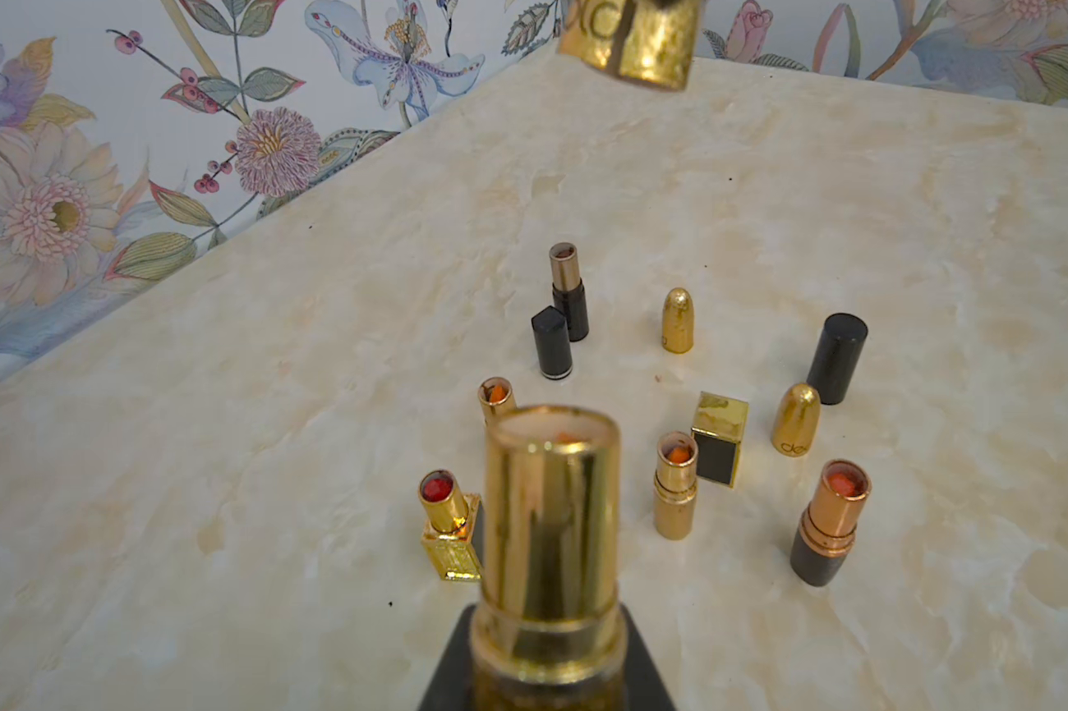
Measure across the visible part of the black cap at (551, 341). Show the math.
True size: about 4.3 cm
Edges: (545, 307), (559, 378)
Size in pixels = sqrt((559 - 545)^2 + (378 - 307)^2) = 72 px
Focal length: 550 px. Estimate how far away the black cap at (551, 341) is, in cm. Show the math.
Distance from the camera = focal length * true size / size in pixels = 550 * 4.3 / 72 = 32.8 cm
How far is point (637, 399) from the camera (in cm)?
32.6
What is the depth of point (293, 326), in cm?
41.4
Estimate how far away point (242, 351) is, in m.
0.402
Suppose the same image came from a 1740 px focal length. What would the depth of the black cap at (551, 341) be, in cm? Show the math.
Distance from the camera = focal length * true size / size in pixels = 1740 * 4.3 / 72 = 103.9 cm
